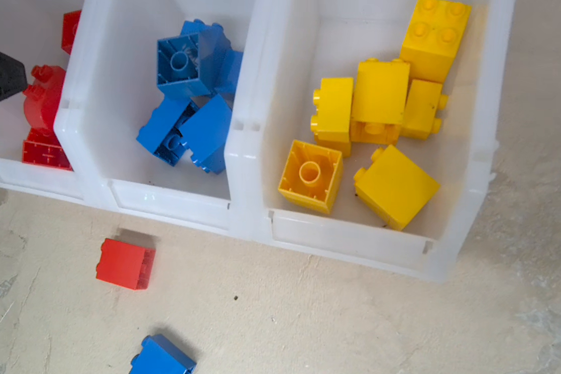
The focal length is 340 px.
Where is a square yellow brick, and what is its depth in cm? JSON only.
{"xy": [397, 189], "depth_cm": 20.6}
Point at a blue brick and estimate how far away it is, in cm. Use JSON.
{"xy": [162, 367], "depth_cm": 25.1}
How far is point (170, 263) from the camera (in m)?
0.28
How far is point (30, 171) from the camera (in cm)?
26.8
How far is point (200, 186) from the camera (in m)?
0.27
